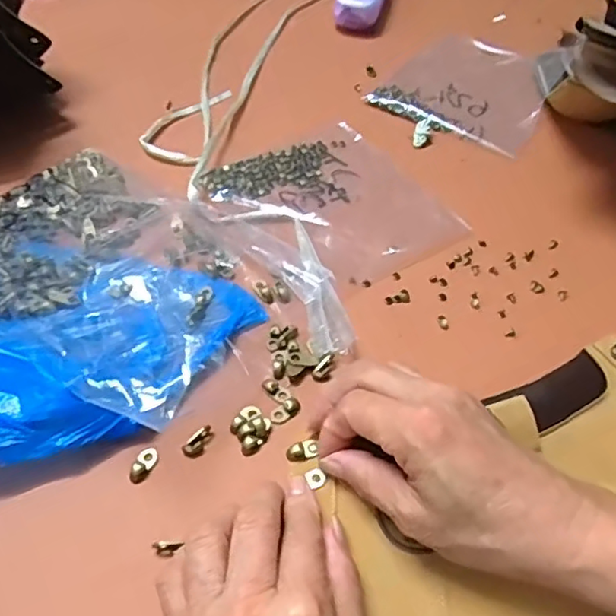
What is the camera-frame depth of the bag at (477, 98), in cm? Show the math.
Edges: (369, 92), (532, 133)
Actual span across the view ≈ 15.3 cm
Span in pixels = √((532 − 369)² + (133 − 92)²) = 168 px
Focal length ≈ 600 px
Depth = focal length × actual span / span in pixels = 600 × 15.3 / 168 = 54.6 cm
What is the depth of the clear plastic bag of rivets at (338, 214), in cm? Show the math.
Edges: (200, 181), (468, 230)
Actual span across the view ≈ 19.7 cm
Span in pixels = √((468 − 200)² + (230 − 181)²) = 272 px
Depth = focal length × actual span / span in pixels = 600 × 19.7 / 272 = 43.5 cm
